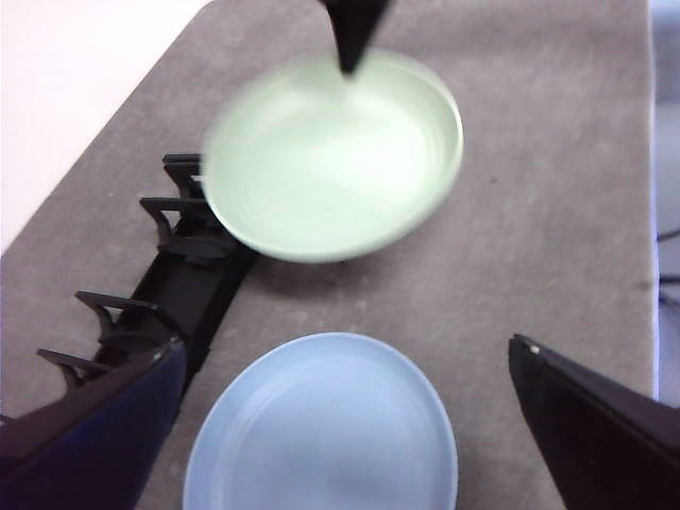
The green plate @ (326, 164) is the target. How far do I shift sideways and vertically to align? In centimetres, please. Number only. Count right and up as positive.
(-1.8, +0.4)
How much farther forward along the gripper's axis is the green plate @ (326, 164) than the fingertips? In centimetres, please. Number only.
28.1
